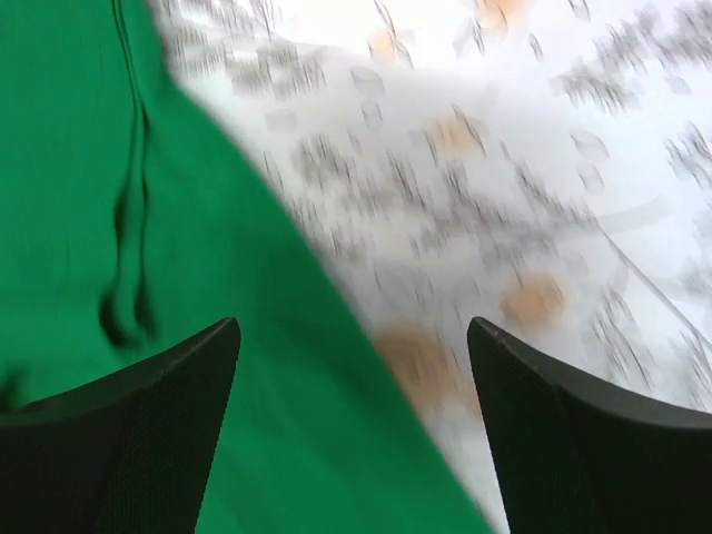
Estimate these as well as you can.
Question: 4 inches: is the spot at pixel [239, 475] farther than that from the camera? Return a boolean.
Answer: true

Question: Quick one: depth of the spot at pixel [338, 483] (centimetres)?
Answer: approx. 18.7 centimetres

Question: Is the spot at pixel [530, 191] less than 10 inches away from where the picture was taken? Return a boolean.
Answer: true

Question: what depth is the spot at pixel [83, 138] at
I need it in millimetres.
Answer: approx. 169 millimetres

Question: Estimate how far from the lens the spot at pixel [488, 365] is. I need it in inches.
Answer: approx. 5.0 inches

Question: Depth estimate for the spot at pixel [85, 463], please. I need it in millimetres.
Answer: approx. 66 millimetres

